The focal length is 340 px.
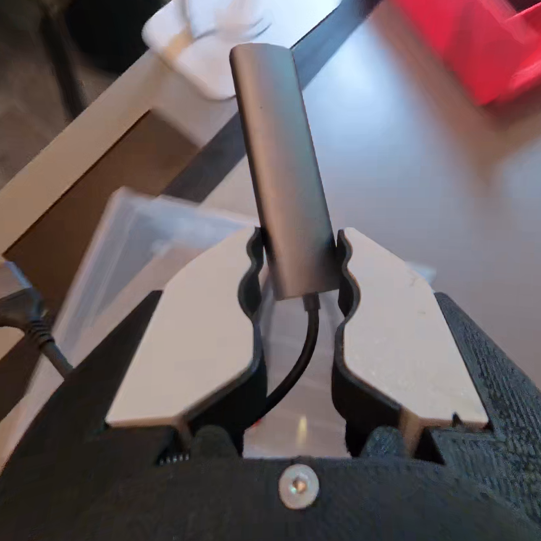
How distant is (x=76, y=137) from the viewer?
435 millimetres

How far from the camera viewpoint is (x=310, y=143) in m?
0.14

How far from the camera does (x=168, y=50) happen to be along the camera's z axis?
441mm

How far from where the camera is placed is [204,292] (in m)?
0.10

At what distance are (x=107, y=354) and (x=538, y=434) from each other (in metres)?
0.09

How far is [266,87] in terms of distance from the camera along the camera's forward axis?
0.453ft

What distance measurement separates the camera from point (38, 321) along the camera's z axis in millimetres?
178

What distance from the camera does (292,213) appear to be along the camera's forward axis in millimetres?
135

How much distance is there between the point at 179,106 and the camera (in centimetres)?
43.0

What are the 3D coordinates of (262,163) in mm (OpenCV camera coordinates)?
(-3, -44, 136)

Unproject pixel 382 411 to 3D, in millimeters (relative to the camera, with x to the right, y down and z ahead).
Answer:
(22, 27, 65)

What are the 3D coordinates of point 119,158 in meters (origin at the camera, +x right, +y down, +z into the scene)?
(-0.180, -0.139, 0.425)

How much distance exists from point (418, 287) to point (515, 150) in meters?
0.41

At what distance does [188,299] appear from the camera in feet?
0.31
